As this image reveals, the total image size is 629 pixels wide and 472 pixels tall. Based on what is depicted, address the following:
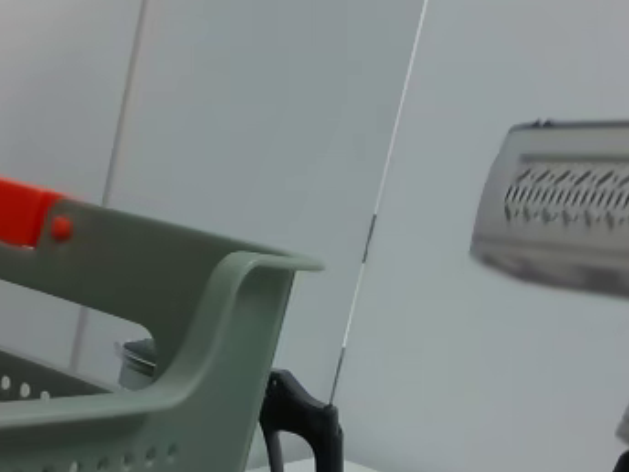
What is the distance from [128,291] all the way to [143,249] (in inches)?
0.63

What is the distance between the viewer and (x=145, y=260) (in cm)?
38.4

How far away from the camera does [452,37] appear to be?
945 mm

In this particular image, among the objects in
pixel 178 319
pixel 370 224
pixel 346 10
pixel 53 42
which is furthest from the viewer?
pixel 370 224

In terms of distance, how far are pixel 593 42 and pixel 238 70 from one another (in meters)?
0.319

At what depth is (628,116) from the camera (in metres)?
0.882

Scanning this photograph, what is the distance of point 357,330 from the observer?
38.13 inches

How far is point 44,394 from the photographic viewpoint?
0.405 meters

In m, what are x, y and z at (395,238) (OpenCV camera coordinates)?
(0.069, 0.003, 0.958)

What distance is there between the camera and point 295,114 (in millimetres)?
795

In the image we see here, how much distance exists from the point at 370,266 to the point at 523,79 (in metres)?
0.195

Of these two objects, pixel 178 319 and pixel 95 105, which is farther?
pixel 95 105

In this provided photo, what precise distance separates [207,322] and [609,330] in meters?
0.654

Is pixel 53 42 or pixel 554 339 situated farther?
pixel 554 339

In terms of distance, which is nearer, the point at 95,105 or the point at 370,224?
the point at 95,105

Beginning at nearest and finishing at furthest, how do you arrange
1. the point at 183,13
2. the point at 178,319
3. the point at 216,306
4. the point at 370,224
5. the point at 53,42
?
the point at 216,306, the point at 178,319, the point at 53,42, the point at 183,13, the point at 370,224

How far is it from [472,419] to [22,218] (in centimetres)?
58.1

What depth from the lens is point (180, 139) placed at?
676mm

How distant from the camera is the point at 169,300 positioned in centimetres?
37.6

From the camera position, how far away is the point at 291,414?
56.4 cm

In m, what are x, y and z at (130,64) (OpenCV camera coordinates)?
(-0.102, -0.095, 0.619)

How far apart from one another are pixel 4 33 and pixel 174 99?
14.3 centimetres

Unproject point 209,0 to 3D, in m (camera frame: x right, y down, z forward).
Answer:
(-0.063, -0.139, 0.673)
